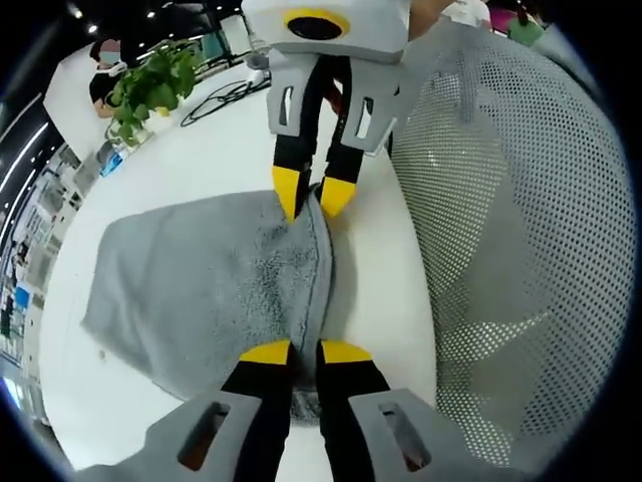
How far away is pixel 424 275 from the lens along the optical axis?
13.3 cm

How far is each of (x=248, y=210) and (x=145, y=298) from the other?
127 mm

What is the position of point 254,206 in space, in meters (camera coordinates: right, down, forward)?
(-0.051, -0.033, 0.177)

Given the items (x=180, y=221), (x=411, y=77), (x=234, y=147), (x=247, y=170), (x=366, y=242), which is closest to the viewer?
(x=411, y=77)

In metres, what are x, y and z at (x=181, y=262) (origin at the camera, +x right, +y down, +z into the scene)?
(-0.115, 0.016, 0.159)

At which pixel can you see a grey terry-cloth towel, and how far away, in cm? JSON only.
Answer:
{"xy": [200, 281], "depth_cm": 14.6}

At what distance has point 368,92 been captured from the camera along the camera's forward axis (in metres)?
0.098

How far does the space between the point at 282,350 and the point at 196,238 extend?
130mm

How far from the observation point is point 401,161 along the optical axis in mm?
191

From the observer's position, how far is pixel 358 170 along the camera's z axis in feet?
0.416

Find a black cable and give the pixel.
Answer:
[227, 94]

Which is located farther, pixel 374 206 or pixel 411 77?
pixel 374 206

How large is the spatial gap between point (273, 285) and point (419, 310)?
9.7 centimetres

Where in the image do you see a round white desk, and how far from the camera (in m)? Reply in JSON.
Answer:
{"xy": [181, 161], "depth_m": 0.304}

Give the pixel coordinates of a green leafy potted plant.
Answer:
[150, 85]

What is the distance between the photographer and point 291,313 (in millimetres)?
123

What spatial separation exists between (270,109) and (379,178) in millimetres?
116

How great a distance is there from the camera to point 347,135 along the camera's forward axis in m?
0.116

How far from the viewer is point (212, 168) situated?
25.7cm

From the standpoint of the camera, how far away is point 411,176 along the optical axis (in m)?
0.176

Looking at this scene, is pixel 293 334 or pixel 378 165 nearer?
pixel 293 334
